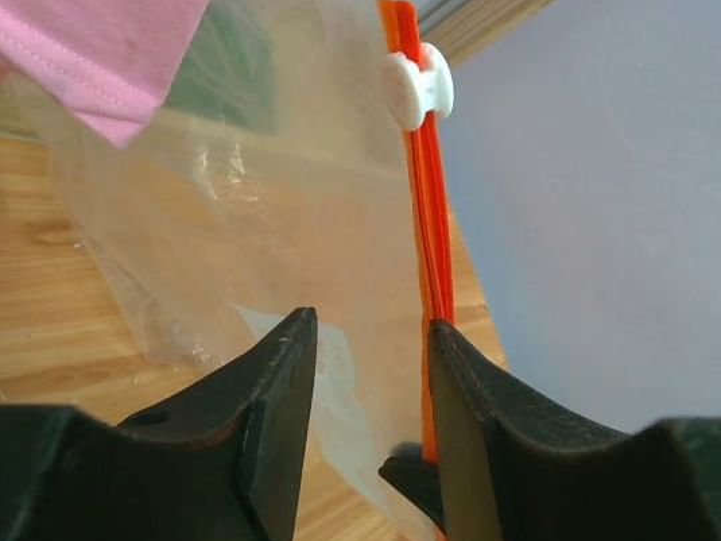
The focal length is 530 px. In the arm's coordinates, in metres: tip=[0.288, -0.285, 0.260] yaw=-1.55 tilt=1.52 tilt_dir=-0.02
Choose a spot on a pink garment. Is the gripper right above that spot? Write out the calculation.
Pink garment: pixel (90, 14)
Going straight down, the gripper lands at: (52, 471)
Offset right in the image ≈ -0.095 m (as if seen from straight overhead; perspective puts the point's pixel right of the landing spot)
Offset up in the image ≈ 0.078 m
Image right, in the arm's axes = (cos(yaw), sin(yaw)) = (cos(-1.55), sin(-1.55)) = (0.021, -1.000)
Image up, in the arm's axes = (-sin(yaw), cos(yaw)) = (1.000, 0.021)
Move = offset right × image right + offset up × image up = -0.095 × (0.021, -1.000) + 0.078 × (1.000, 0.021) = (0.076, 0.097) m
New position = tip + move = (0.288, -0.285) + (0.076, 0.097) = (0.364, -0.188) m
Distance to move = √(0.076² + 0.097²) = 0.123 m
Lined up (within 0.02 m)? 0.123 ≥ 0.02, so no
